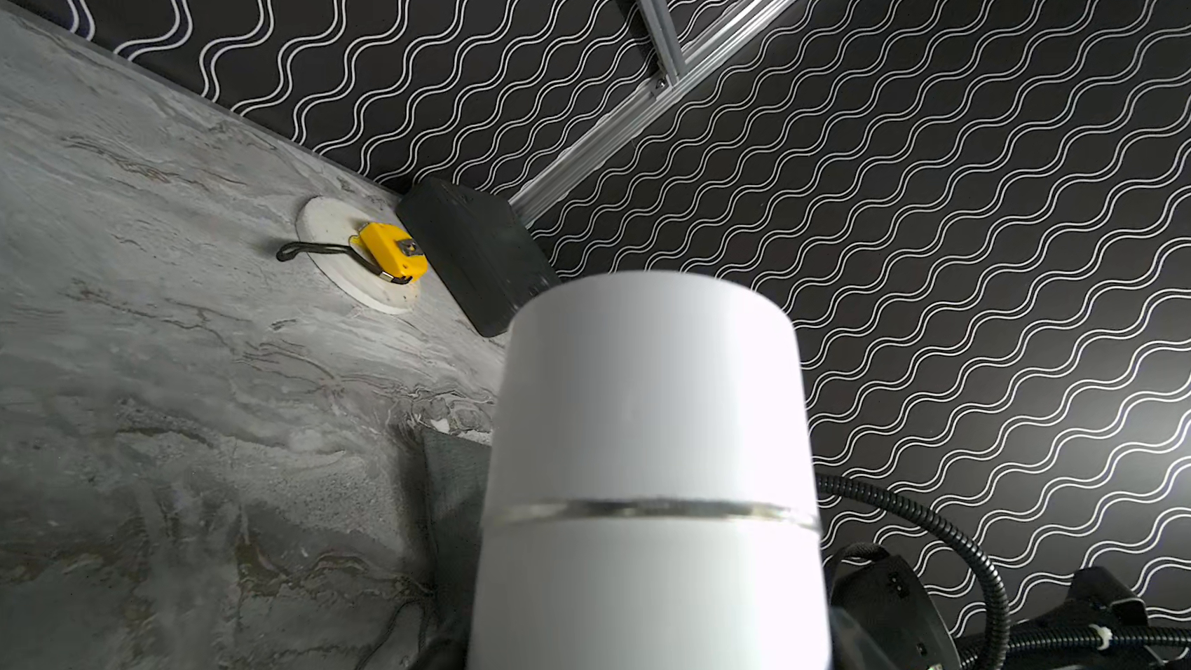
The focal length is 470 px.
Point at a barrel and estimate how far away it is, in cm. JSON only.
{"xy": [645, 415], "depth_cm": 7.2}
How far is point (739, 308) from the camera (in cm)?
8.4
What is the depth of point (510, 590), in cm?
7.2
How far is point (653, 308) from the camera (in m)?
0.078
